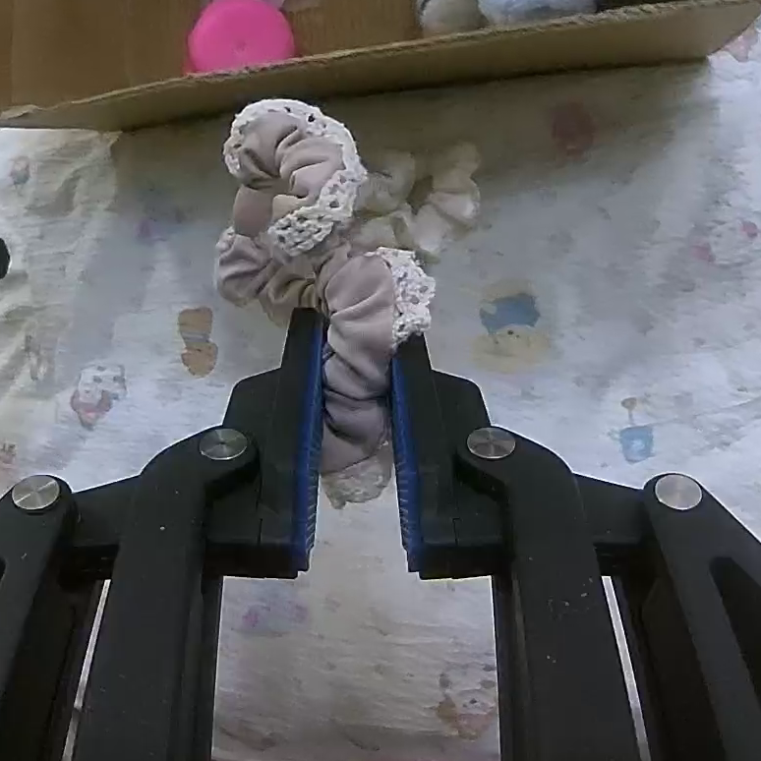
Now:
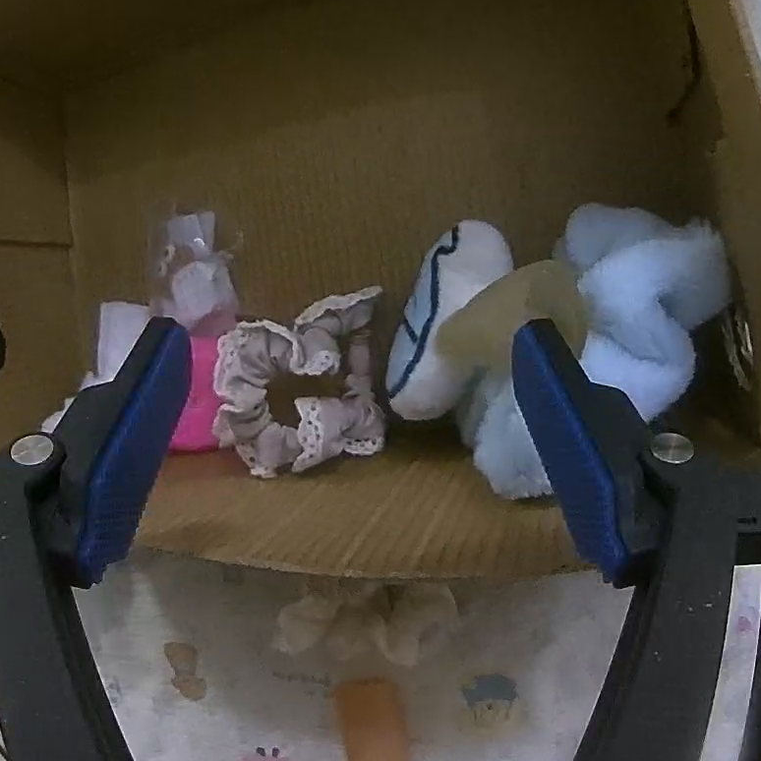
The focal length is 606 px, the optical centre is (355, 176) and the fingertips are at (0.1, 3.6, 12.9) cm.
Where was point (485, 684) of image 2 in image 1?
[505, 308]
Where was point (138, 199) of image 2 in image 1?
out of view
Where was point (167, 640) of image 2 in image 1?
[182, 307]
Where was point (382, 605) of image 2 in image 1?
[408, 197]
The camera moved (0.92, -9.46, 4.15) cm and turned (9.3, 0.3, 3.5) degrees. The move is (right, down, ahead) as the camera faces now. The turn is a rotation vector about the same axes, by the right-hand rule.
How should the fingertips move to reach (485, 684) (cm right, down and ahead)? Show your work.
In image 1: (505, 308)
Lens distortion: too large to triangulate
Depth: about 13.9 cm
Right of the camera: about 4.1 cm
Down from the camera: about 16.2 cm
From the fingertips = (right, down, depth) - fingertips = (4.1, 16.2, 13.9) - (0.1, 3.6, 12.9) = (4.0, 12.6, 1.0) cm
Between the fingers? no
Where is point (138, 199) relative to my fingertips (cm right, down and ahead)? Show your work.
In image 1: out of view, so can't triangulate
Depth: about 26.3 cm
Right of the camera: about -9.9 cm
Down from the camera: about 1.0 cm
From the fingertips = (right, down, depth) - fingertips = (-9.9, 1.0, 26.3) - (0.1, 3.6, 12.9) = (-10.0, -2.6, 13.4) cm
Between the fingers? no
